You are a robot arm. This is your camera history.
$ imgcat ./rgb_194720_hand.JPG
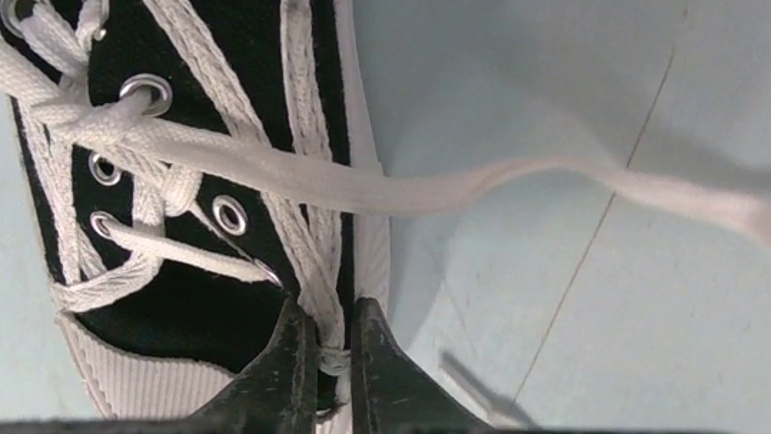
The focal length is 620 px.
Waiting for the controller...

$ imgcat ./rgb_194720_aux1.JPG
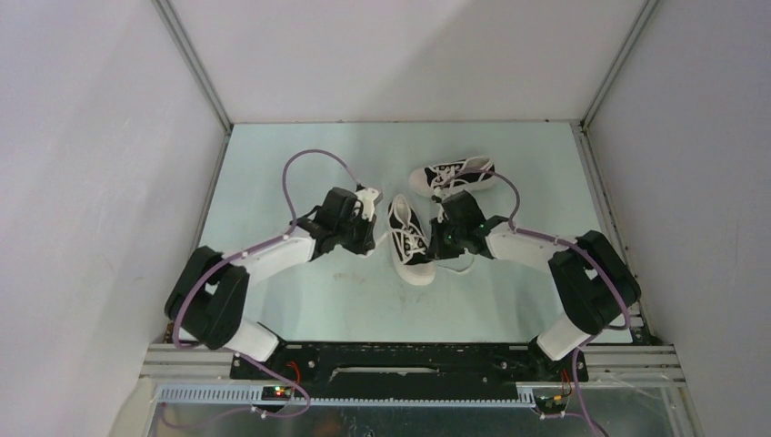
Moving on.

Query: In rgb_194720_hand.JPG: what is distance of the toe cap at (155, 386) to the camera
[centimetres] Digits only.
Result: 16
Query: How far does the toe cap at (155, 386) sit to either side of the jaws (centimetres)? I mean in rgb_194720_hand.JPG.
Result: left by 5
